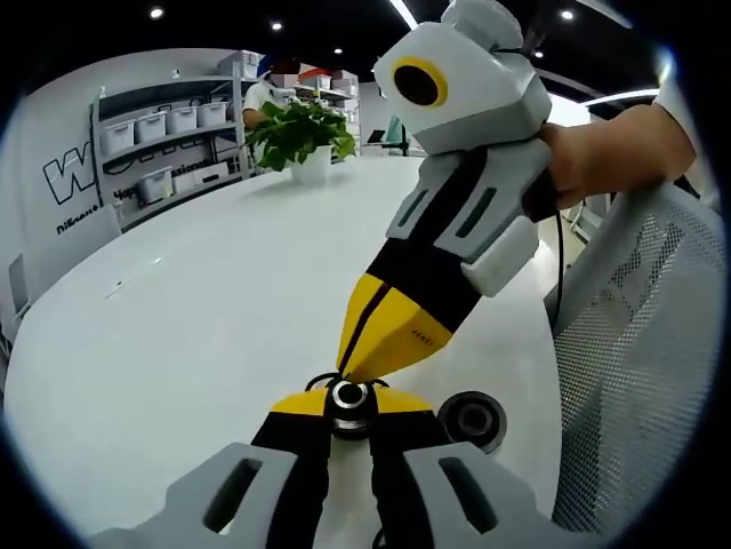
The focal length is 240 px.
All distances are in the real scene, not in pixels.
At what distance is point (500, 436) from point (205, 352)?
223mm

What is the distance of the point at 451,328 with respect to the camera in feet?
0.277

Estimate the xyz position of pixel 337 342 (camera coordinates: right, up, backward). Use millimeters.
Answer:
(-18, -50, -182)

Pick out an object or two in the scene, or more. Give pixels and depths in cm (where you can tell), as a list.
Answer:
- thin black rubber ring (321, 383)
- wheel (351, 398): 12.6 cm

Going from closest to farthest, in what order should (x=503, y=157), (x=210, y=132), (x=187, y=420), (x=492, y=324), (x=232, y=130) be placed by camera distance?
(x=503, y=157), (x=187, y=420), (x=492, y=324), (x=210, y=132), (x=232, y=130)

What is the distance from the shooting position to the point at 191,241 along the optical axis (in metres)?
0.402

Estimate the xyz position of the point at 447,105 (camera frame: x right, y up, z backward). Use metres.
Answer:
(0.038, 0.075, -0.081)

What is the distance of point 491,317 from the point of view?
0.193 metres

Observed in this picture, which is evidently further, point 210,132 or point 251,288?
point 210,132

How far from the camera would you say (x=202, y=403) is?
130 millimetres

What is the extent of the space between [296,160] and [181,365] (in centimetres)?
69.4

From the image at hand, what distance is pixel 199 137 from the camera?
1.801 metres

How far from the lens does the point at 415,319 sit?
0.081 m

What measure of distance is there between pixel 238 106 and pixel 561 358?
9.220 ft

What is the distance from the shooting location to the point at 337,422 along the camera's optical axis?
11.3cm

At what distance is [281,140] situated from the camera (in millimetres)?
639

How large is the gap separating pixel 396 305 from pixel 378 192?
551 mm

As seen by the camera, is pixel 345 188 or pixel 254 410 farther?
pixel 345 188
